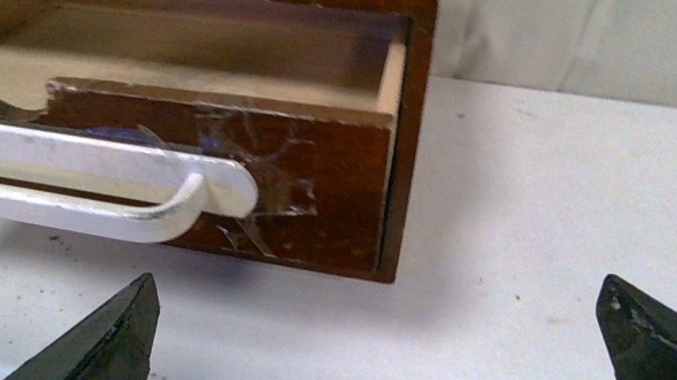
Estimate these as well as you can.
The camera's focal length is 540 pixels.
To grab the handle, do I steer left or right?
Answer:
Left.
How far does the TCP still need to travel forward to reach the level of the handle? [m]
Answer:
0.112m.
